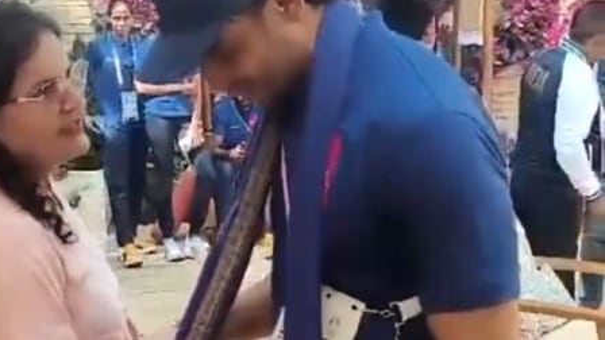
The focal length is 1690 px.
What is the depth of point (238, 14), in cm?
235.4
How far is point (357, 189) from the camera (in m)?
2.338
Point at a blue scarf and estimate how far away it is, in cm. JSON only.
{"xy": [316, 167], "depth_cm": 237.1}
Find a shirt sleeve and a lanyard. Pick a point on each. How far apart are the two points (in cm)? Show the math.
Shirt sleeve: pixel (457, 215), depth ≈ 229.5 cm
Lanyard: pixel (284, 181), depth ≈ 249.3 cm
Difference in the image plane ≈ 23.2 cm
Depth difference = 249.3 - 229.5 = 19.8 cm
Distance = √(difference in the image plane² + depth difference²) = √(23.2² + 19.8²) = 30.5 cm
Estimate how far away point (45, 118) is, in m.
2.650
